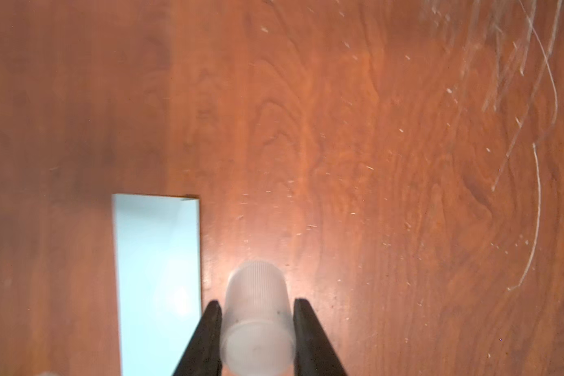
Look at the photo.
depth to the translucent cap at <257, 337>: 81 millimeters
